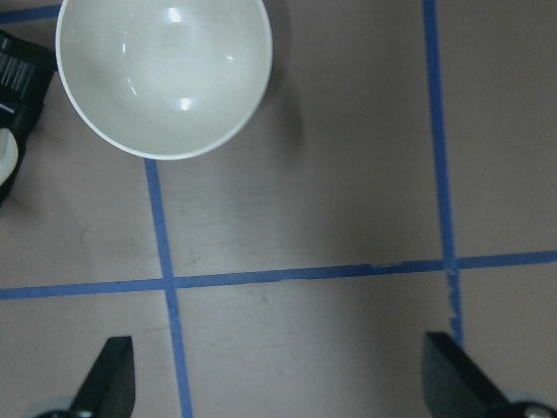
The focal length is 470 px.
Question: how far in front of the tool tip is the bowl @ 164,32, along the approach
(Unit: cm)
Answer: 24.6 cm

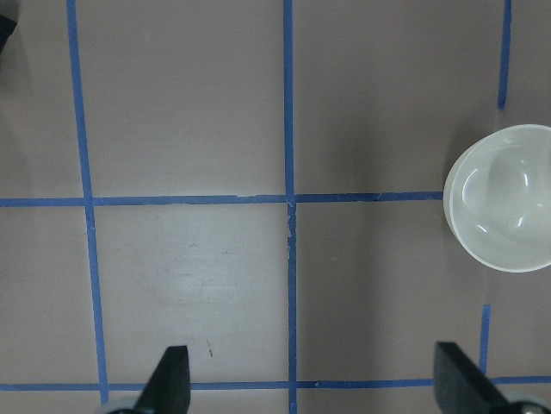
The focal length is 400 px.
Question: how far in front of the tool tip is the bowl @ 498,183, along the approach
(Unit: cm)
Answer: 31.4 cm

